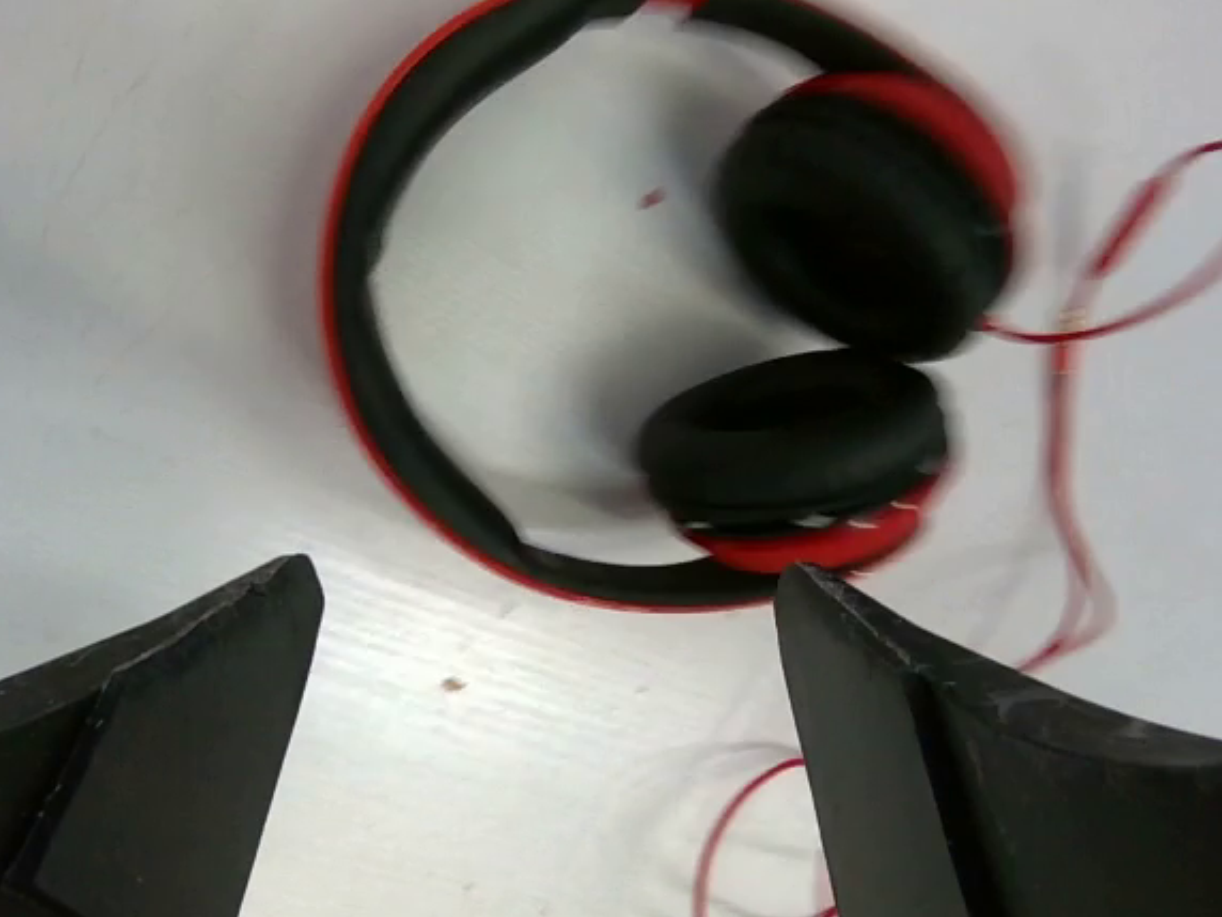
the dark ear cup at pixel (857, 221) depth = 22 cm
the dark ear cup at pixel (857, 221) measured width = 8 cm
